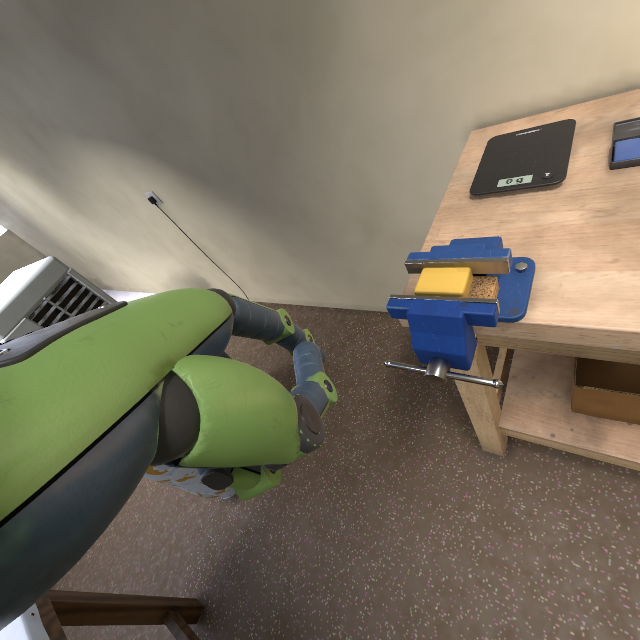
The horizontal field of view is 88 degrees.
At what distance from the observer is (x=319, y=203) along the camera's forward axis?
1.380 m

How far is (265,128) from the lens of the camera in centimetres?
119.2

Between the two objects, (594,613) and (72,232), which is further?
(72,232)

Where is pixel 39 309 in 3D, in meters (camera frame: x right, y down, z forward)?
(-1.429, -0.054, 1.690)

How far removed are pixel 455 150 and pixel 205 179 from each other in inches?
44.78

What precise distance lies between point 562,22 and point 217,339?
0.978m

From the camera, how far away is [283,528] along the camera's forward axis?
137.8cm

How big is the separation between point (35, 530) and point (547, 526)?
134.5 centimetres

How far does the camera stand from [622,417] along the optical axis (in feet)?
2.821

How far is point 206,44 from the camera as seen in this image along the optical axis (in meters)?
1.032

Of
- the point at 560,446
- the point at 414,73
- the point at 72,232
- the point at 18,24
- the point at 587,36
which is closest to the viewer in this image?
the point at 587,36

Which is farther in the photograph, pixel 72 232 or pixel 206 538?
pixel 72 232

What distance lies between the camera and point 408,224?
1.265 meters

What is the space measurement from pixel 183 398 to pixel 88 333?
0.077 feet

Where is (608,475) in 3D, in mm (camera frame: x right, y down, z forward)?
(879, 474, 1011)

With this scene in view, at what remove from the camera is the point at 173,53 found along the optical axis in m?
1.107

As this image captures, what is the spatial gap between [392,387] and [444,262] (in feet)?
3.746

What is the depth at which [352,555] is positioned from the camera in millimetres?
1201

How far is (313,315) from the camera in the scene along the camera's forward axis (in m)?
2.110

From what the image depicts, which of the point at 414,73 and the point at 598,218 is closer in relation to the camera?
the point at 598,218

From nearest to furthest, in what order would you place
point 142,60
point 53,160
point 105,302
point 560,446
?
point 560,446, point 142,60, point 105,302, point 53,160

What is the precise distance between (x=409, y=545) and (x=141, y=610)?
0.939m

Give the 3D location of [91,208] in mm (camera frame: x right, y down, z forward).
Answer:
(-1683, -821, 2443)
